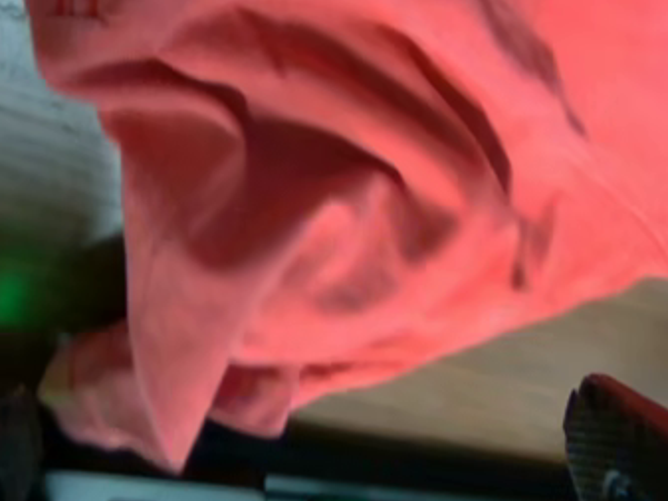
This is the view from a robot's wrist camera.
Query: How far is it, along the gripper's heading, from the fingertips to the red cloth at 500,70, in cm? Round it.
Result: 9 centimeters from the fingertips.
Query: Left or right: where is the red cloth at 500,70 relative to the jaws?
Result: Right, that's it.
